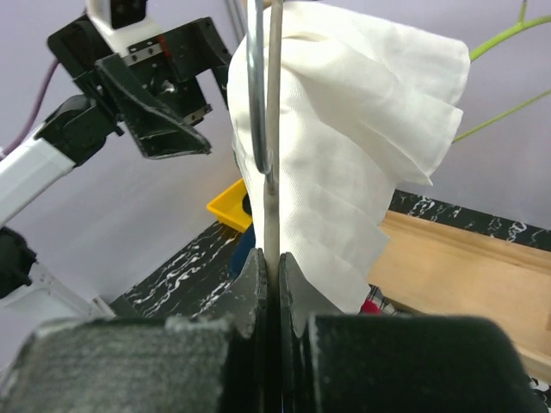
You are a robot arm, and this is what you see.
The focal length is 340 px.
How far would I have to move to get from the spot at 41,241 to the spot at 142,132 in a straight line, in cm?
Looks like 64.4 centimeters.
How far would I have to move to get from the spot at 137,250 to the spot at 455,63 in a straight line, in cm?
Looks like 92.6 centimeters.
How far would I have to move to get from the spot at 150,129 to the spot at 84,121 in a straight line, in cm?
Looks like 12.1 centimeters.
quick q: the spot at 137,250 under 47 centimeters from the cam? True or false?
False.
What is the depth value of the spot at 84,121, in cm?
38.3 centimeters from the camera.
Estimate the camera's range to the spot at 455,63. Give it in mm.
It's 242 millimeters away.
